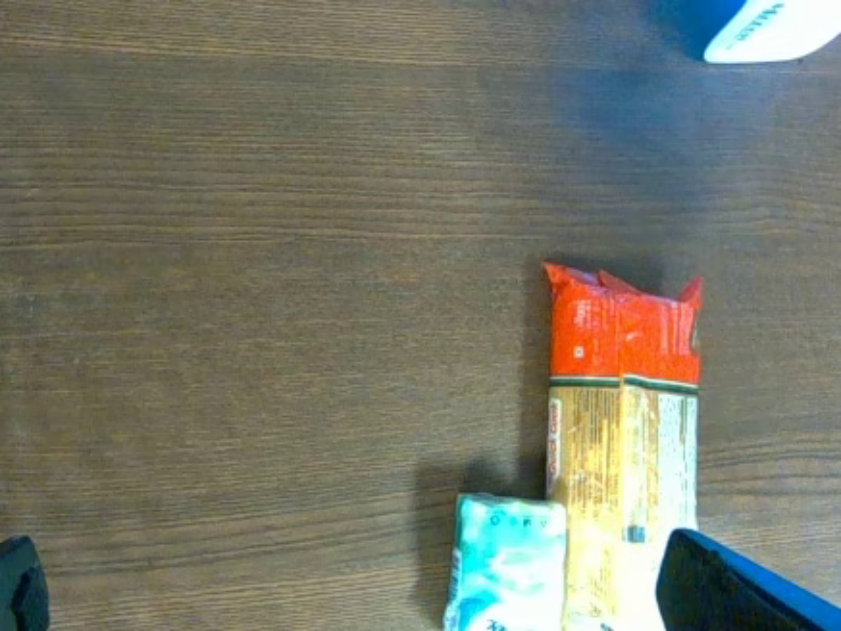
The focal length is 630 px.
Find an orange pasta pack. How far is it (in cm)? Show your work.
Location: (626, 354)
Endpoints: (548, 478), (696, 480)
Span in the image = √((696 - 548)² + (480 - 478)²) = 148 px
Actual span ≈ 7.7 cm
Distance = focal length × actual span / span in the image = 630 × 7.7 / 148 = 32.8 cm
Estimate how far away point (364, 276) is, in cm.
34.7
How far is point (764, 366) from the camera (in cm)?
38.7
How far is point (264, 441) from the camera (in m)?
0.33
